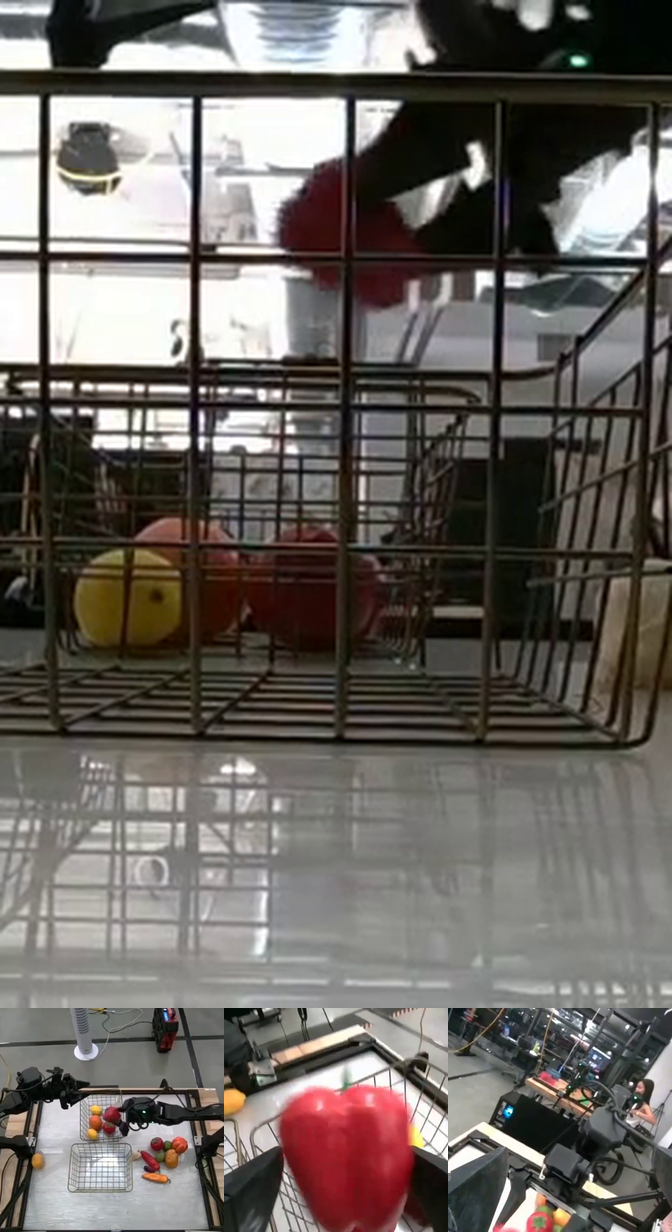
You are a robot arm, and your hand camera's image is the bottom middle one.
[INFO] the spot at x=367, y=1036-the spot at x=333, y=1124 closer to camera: the spot at x=333, y=1124
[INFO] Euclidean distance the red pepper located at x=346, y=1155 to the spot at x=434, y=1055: 2.439 m
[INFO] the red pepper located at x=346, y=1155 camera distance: 0.089 m
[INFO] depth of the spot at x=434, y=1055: 2.182 m
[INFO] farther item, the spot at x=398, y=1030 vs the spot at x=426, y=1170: the spot at x=398, y=1030
